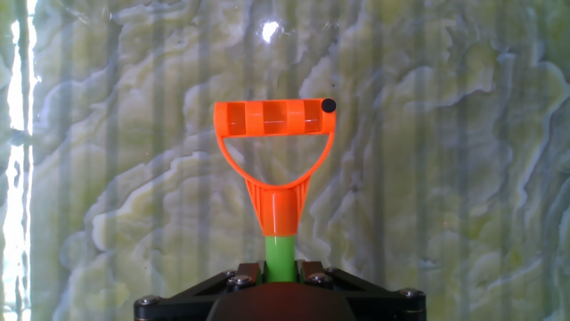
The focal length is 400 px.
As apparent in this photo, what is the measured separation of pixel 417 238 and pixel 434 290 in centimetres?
5.0

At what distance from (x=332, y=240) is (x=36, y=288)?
0.262 meters

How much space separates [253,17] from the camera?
36.8 cm

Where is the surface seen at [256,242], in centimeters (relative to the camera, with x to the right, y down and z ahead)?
(-2.8, 7.7, 36.2)

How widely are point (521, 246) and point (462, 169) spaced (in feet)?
0.298

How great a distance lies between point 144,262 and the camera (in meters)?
0.355

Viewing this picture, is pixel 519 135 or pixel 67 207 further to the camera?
pixel 519 135

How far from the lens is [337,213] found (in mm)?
368

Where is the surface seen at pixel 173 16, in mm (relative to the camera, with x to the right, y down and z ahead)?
(-103, -126, 363)

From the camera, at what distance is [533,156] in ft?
1.252

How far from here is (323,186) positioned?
368 mm

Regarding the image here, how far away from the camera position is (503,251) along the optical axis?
377 mm

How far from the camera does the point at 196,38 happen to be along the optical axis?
364mm

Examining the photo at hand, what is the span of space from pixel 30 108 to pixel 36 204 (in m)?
0.084

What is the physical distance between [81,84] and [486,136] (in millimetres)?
372

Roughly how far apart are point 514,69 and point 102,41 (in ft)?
1.246

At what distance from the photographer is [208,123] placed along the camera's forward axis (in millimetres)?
362

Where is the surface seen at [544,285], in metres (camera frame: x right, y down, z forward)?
(0.242, 0.121, 0.379)

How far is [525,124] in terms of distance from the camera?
382 millimetres

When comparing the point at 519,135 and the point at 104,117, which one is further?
the point at 519,135
